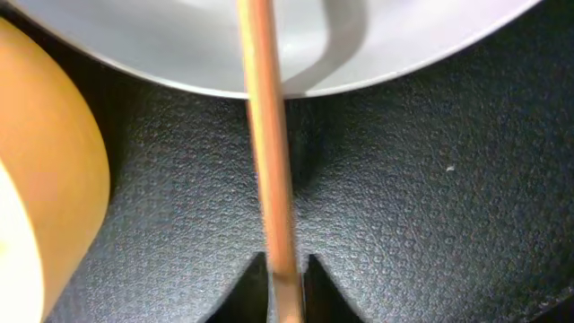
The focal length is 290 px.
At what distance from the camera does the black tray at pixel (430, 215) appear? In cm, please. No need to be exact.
11 centimetres

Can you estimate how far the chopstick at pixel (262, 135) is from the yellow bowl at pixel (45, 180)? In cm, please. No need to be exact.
5 centimetres

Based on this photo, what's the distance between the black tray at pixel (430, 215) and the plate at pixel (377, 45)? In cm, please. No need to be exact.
7 centimetres

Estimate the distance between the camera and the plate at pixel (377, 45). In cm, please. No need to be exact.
8 centimetres

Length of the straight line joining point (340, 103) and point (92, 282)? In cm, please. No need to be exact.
13 centimetres

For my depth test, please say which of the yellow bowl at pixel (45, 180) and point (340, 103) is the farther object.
point (340, 103)

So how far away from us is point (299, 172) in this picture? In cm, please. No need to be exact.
11 centimetres

